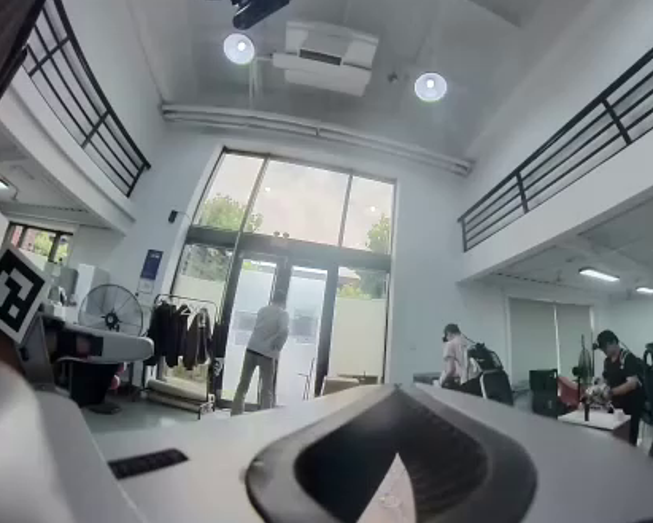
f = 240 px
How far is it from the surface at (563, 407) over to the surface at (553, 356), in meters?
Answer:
1.163
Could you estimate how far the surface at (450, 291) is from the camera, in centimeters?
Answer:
361.9
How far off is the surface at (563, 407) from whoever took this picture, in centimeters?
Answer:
247.4
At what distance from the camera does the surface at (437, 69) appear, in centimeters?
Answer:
326.2
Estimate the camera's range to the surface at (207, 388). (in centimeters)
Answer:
316.5
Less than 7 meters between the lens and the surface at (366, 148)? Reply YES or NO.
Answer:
YES
